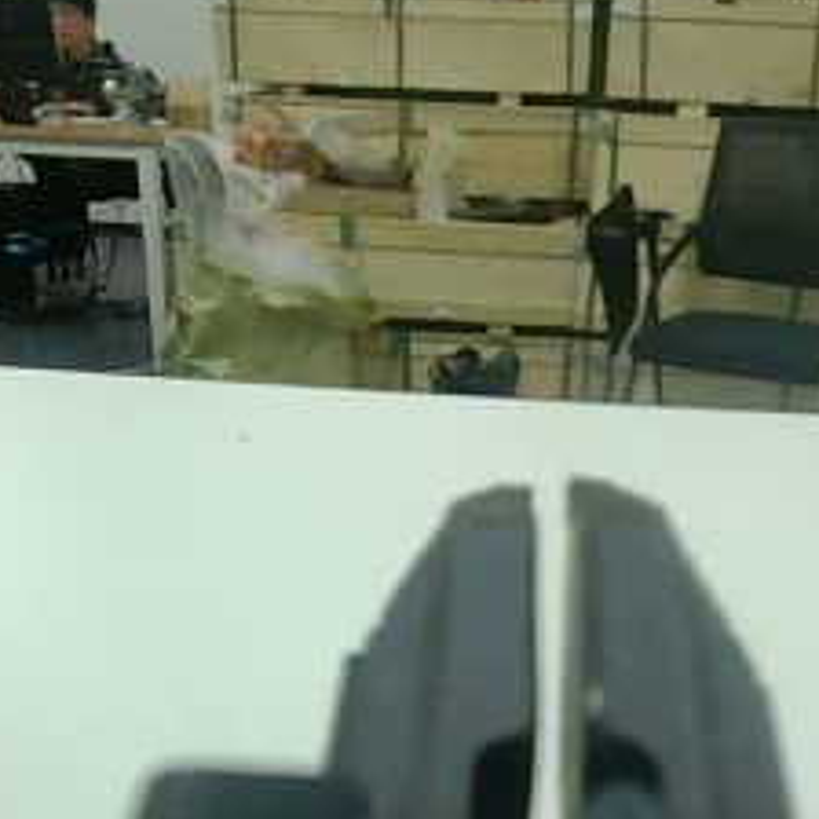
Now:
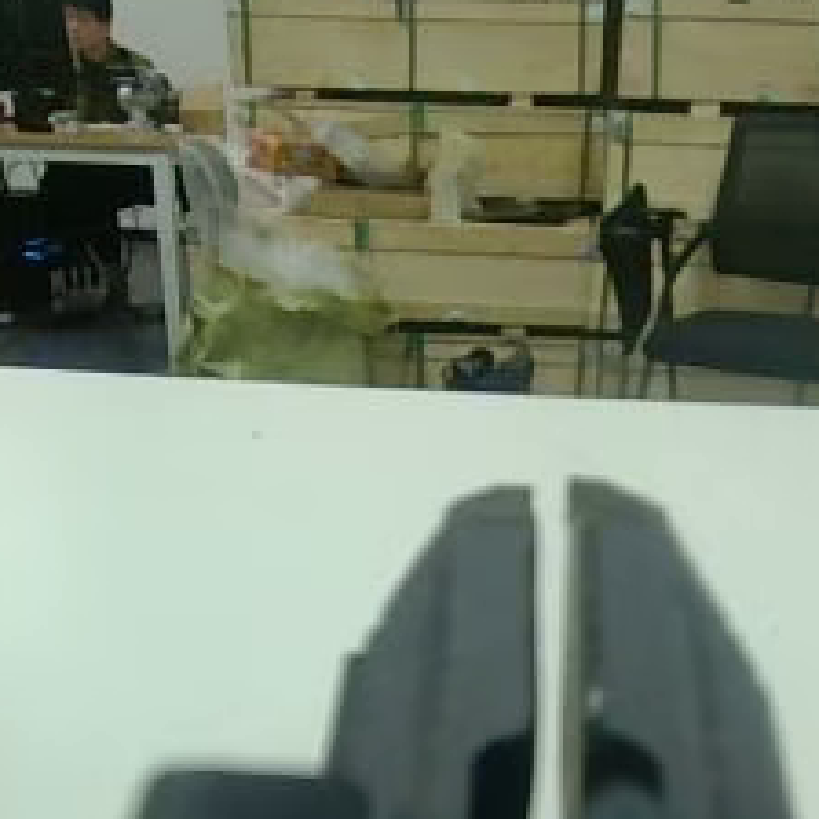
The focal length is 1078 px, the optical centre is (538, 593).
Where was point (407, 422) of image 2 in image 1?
[393, 423]
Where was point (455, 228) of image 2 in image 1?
[442, 226]
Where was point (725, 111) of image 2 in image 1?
[712, 113]
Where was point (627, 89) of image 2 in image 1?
[614, 90]
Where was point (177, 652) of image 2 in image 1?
[169, 653]
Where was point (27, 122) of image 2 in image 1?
[11, 115]
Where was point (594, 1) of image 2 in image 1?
[582, 1]
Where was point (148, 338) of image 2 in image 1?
[132, 334]
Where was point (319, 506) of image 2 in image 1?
[311, 506]
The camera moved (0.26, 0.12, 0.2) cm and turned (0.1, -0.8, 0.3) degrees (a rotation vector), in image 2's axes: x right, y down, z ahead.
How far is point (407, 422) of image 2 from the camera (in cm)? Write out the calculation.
Same point in image 1: (393, 423)
Lens distortion: small
Corrected for the turn = (393, 423) rotated by (-0.1, 0.8, -0.3) degrees = (407, 426)
Shift in y = 426 - 422 = 4 px, too small to triangulate
Depth: about 56.7 cm
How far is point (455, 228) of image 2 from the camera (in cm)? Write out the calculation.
Same point in image 1: (442, 226)
Lens distortion: small
Corrected for the turn = (442, 226) rotated by (-0.1, 0.8, -0.3) degrees = (455, 229)
Shift in y = 229 - 228 = 1 px, too small to triangulate
Depth: about 307.8 cm
